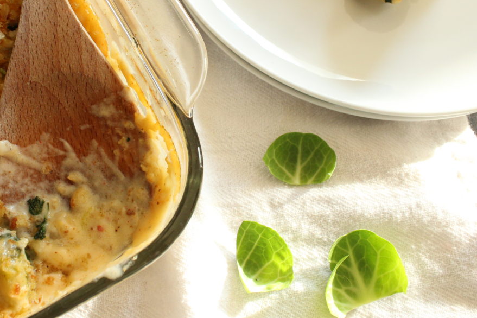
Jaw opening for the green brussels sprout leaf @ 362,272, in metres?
0.034 m
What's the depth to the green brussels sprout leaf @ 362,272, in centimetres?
36.0 cm
